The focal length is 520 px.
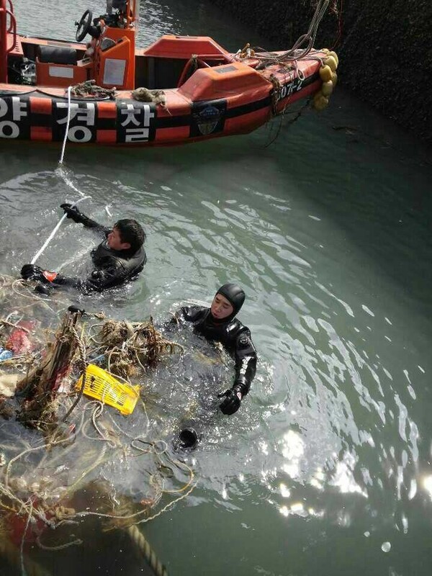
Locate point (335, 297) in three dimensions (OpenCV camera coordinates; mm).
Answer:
(1355, 102, 5910)

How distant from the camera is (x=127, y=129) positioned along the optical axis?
727 cm

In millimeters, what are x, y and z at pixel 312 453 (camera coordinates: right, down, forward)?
(775, 1322, 4184)

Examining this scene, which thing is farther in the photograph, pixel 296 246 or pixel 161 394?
pixel 296 246

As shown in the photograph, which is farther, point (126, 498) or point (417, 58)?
point (417, 58)

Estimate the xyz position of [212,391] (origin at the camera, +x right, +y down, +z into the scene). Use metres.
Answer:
(-0.03, 0.86, 4.35)

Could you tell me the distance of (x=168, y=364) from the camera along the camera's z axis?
174 inches

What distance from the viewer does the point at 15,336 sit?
4.04 metres

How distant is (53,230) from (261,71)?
491 cm

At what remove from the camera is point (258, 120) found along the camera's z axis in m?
8.48

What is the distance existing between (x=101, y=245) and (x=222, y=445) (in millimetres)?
2192

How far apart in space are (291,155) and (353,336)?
4.35 meters

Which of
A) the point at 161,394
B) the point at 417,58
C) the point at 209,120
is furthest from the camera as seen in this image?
the point at 417,58

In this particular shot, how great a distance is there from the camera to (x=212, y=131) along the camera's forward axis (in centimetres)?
803

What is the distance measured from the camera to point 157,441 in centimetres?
386

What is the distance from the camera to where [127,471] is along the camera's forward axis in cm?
362

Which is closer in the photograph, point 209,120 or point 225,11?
point 209,120

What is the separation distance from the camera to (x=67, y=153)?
728 centimetres

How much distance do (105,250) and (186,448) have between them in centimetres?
205

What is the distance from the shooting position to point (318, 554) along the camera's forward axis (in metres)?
3.61

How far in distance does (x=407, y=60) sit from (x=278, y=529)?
33.6 ft

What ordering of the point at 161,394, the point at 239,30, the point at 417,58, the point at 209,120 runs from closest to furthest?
1. the point at 161,394
2. the point at 209,120
3. the point at 417,58
4. the point at 239,30

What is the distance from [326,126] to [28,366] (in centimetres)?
839
